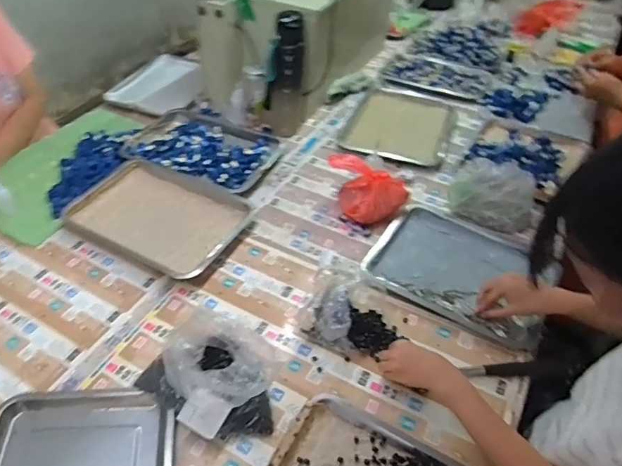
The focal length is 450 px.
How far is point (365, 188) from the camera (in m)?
0.908
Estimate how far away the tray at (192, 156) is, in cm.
111.1
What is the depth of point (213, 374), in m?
0.607
